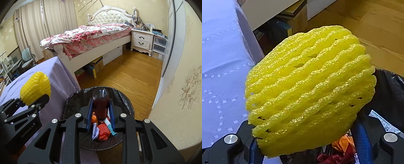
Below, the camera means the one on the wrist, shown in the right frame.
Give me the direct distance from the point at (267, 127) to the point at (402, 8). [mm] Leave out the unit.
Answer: 1686
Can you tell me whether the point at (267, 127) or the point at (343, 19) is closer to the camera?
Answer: point at (267, 127)
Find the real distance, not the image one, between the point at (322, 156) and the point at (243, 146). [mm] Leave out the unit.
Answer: 242
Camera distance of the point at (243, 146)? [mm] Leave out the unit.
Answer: 80
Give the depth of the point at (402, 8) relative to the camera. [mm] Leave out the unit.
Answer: 1365
